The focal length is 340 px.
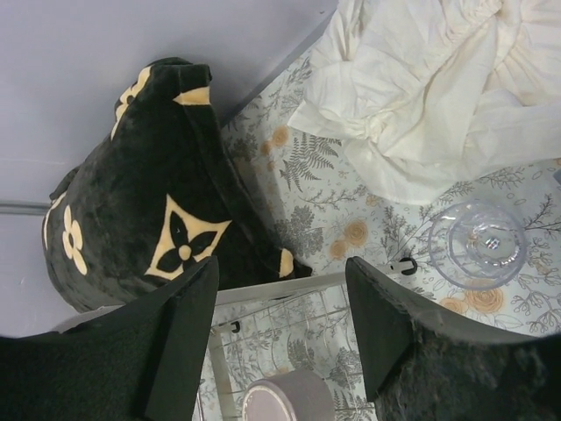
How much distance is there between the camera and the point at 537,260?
354 millimetres

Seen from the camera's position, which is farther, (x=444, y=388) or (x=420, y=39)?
(x=420, y=39)

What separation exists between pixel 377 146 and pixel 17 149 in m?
0.71

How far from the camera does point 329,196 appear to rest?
546 millimetres

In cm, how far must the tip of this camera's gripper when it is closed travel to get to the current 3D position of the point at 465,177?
30.8

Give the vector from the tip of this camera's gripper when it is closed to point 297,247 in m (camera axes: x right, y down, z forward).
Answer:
(0.024, 0.038, 0.436)

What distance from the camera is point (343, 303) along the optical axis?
1.694 feet

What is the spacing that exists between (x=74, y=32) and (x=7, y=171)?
435 millimetres

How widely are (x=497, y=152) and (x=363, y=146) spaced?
0.604 ft

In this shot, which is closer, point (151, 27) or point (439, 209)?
point (439, 209)

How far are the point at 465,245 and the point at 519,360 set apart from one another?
0.40m

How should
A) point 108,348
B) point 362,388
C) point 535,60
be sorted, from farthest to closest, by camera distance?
point 362,388 > point 535,60 > point 108,348

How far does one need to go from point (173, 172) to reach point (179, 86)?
13.3cm

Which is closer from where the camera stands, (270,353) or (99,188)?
(99,188)

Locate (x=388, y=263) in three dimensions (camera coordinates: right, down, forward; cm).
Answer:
(14.4, 6.7, 47.0)

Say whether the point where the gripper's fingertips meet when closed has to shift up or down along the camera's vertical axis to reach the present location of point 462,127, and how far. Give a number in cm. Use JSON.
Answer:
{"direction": "up", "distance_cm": 10.9}

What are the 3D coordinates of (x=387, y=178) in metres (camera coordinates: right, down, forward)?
(0.141, -0.049, 0.465)

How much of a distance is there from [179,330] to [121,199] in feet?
1.59

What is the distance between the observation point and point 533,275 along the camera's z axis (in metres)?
0.36

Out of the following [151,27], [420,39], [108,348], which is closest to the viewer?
[108,348]

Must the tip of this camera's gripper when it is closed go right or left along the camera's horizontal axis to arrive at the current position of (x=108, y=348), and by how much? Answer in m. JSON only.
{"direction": "left", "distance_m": 0.029}

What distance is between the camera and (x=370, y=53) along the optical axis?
1.342ft

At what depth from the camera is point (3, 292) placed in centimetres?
80.3

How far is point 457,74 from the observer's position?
35.5 centimetres

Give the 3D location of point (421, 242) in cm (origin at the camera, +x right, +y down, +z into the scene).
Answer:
(17.7, 3.6, 44.1)

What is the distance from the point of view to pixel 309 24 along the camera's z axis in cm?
59.3

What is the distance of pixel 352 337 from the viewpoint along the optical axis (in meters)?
0.50
